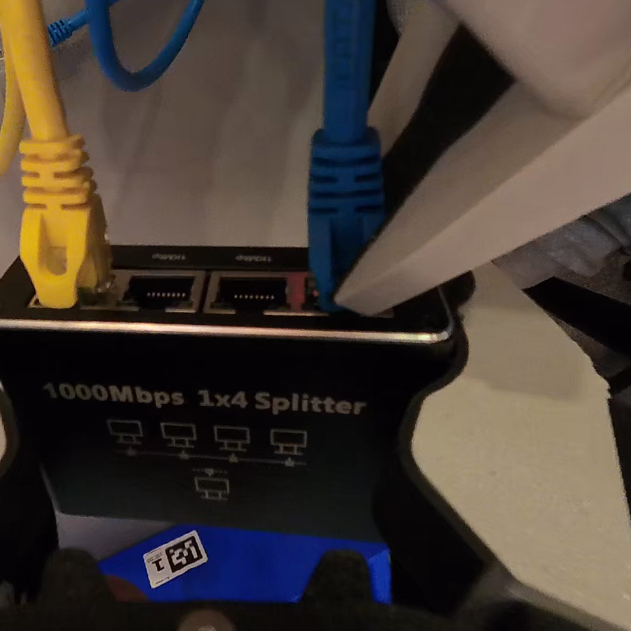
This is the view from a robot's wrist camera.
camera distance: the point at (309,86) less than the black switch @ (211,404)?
No.
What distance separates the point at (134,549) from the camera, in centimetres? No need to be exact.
Roughly 36 cm.
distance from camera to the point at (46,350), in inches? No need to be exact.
About 3 in.
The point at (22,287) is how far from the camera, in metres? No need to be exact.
It's 0.09 m away.
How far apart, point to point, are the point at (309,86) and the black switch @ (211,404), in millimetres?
Looks like 265 mm.
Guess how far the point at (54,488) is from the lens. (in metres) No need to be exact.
I'd say 0.11 m.
